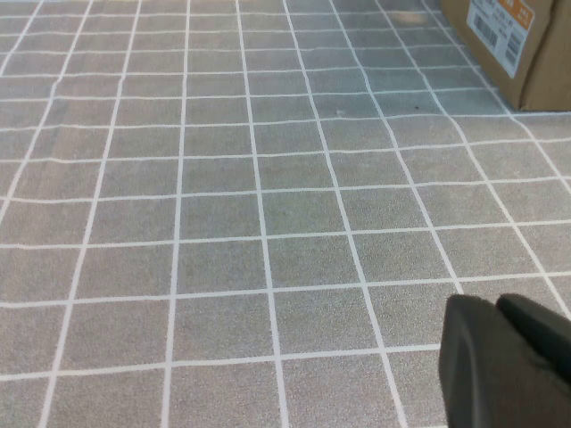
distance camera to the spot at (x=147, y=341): 10.0 inches
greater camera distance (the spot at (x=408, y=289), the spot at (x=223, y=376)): the spot at (x=408, y=289)
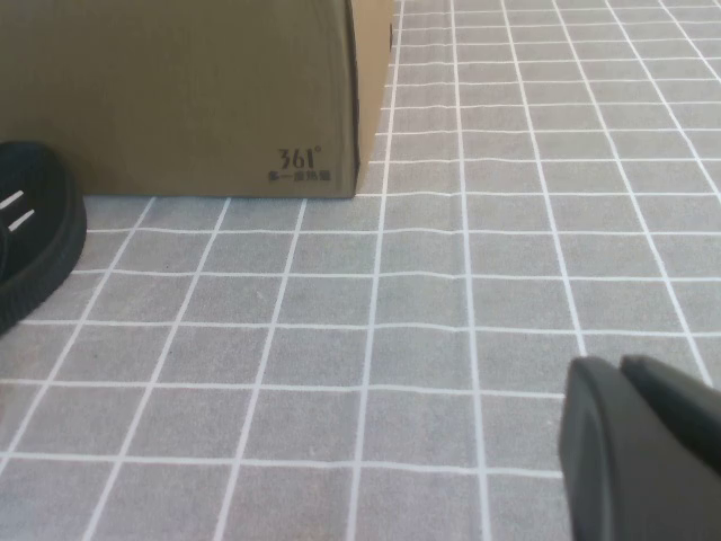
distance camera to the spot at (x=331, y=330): 12.8 inches
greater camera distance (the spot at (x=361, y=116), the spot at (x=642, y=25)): the spot at (x=642, y=25)
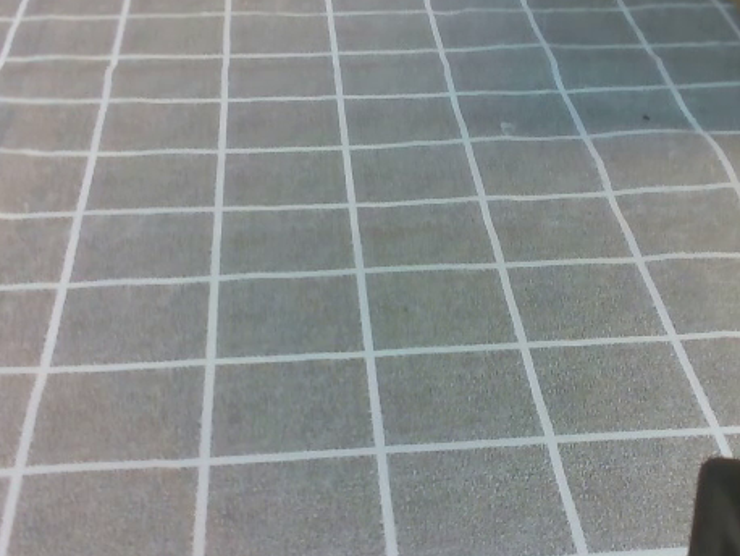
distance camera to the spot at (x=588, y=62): 17.7 inches
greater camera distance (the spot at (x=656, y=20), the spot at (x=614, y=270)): the spot at (x=656, y=20)
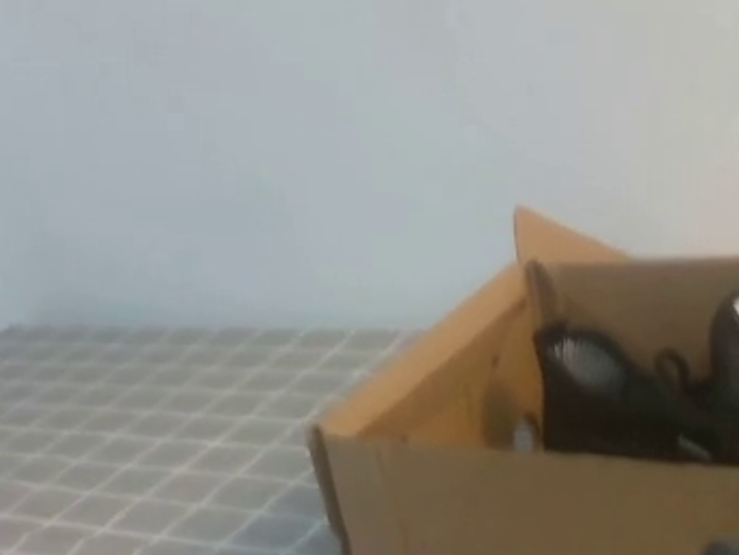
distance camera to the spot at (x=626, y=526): 19.1 inches
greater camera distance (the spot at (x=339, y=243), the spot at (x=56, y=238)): the spot at (x=56, y=238)
